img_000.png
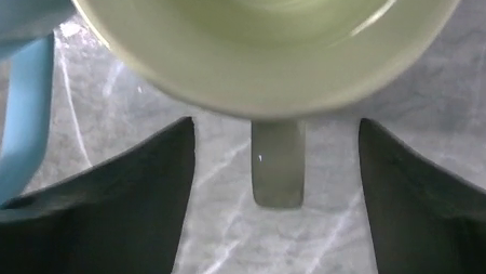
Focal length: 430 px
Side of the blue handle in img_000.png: left.
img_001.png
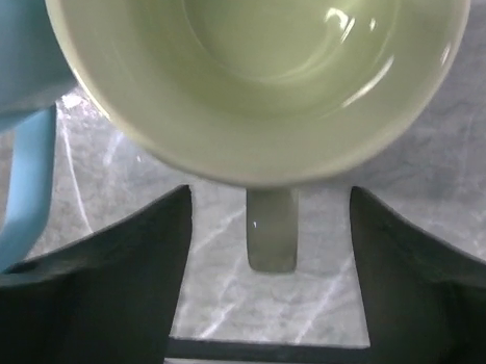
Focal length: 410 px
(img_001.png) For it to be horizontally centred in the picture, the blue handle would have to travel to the right.
